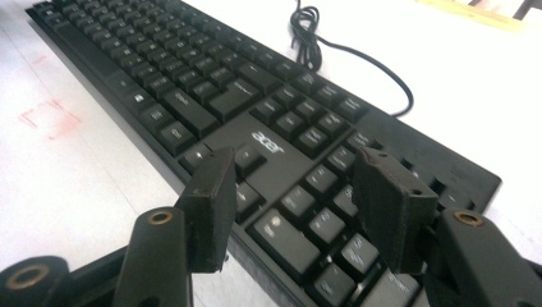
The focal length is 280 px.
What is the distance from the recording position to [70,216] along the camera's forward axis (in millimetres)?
158

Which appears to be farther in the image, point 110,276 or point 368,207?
point 368,207

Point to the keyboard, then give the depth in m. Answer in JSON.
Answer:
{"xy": [256, 101], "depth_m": 0.194}

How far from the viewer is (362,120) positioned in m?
0.182

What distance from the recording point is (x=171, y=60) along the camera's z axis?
22.2 centimetres

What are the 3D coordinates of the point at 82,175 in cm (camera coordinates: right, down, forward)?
(-12.0, 1.5, 17.6)

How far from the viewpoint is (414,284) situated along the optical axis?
0.114 meters

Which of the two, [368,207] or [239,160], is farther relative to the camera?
[239,160]

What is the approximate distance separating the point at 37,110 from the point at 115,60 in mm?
70

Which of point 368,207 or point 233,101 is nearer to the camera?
point 368,207

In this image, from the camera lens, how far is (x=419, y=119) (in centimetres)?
21.2

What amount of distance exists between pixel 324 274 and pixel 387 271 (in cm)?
2.9

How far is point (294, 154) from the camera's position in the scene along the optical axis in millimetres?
166

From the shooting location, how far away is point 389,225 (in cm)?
7.7

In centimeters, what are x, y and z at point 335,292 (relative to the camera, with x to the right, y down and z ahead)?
(2.8, 5.9, 11.7)

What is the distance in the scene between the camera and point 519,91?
23.6cm

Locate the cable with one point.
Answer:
(358,54)

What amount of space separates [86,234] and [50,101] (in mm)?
134

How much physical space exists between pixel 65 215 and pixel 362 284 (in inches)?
6.44
